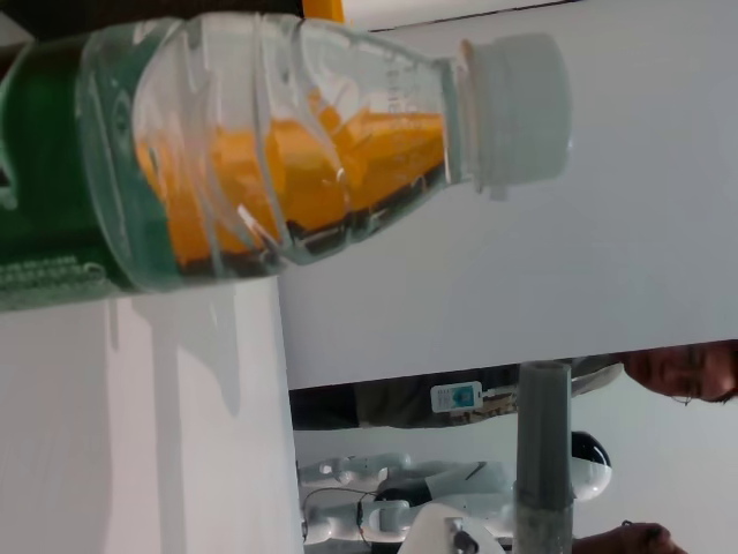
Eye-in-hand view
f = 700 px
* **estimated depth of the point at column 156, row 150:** 129 mm
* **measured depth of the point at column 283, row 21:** 143 mm
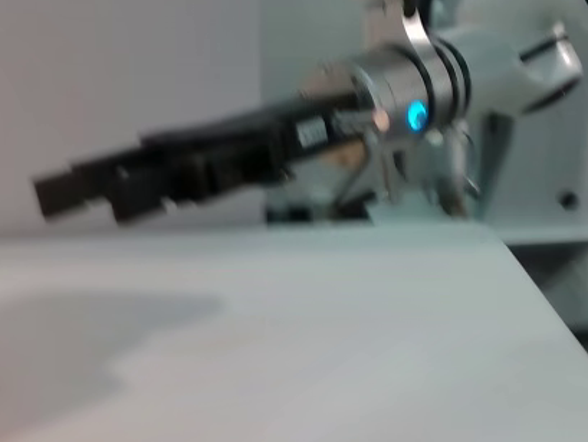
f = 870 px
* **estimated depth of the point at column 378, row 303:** 607 mm
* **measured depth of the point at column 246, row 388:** 511 mm
